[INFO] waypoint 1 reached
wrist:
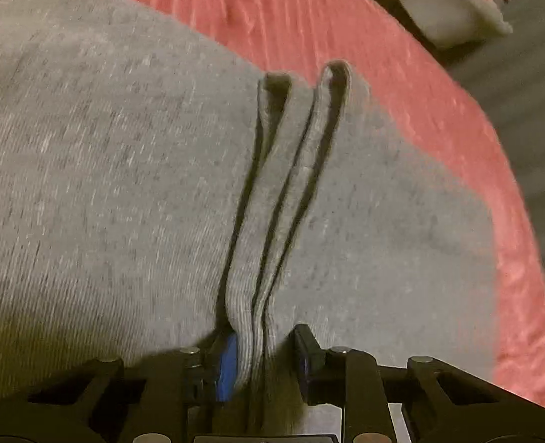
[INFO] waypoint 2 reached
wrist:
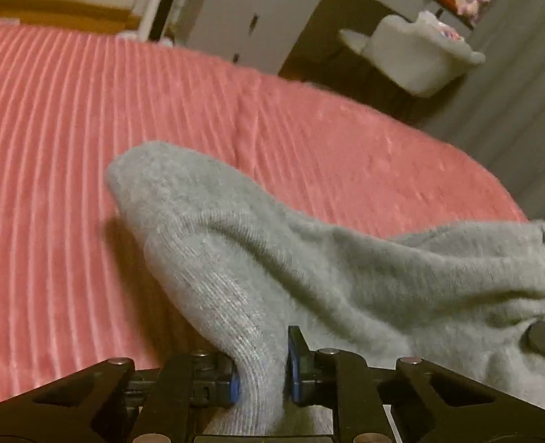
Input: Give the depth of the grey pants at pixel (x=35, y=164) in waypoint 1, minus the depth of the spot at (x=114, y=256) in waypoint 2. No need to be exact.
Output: -0.12 m
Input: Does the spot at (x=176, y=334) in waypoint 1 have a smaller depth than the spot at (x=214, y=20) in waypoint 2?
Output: Yes
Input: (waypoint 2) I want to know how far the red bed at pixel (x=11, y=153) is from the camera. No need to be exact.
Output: 0.23 m
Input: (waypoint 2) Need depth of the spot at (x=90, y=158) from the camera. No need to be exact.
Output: 0.27 m
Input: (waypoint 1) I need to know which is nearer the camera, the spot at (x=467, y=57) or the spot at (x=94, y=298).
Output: The spot at (x=94, y=298)
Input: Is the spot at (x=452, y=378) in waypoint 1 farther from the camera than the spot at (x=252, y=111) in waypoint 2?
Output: No
